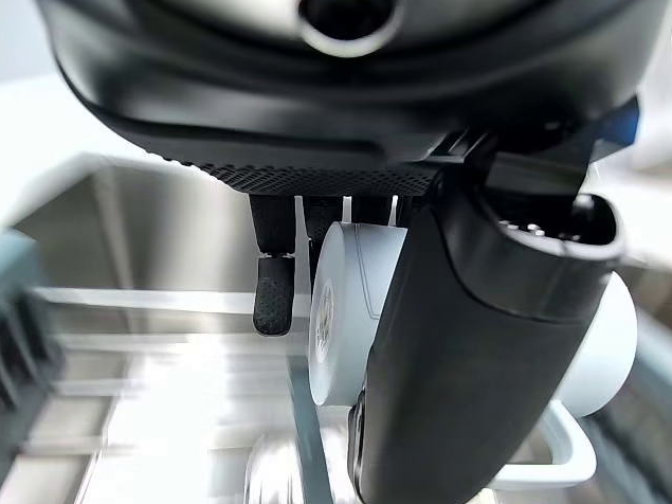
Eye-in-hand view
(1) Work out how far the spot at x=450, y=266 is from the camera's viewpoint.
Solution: 5.9 centimeters
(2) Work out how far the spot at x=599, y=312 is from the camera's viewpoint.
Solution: 11.6 centimeters
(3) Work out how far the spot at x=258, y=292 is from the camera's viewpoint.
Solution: 14.5 centimeters
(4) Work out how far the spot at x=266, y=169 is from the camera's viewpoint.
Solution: 8.0 centimeters
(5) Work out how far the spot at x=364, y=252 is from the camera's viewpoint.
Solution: 10.5 centimeters
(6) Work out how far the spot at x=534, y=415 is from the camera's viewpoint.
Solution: 6.7 centimeters
